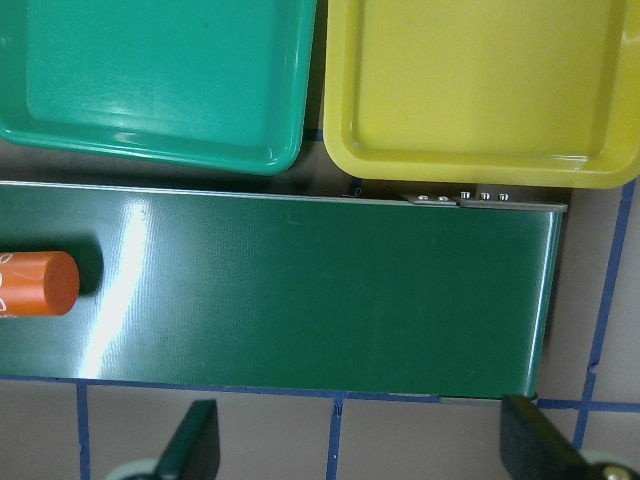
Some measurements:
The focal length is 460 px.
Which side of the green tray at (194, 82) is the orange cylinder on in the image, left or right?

left

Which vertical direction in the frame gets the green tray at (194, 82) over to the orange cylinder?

down

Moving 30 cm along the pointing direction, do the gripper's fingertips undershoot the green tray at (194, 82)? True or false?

false

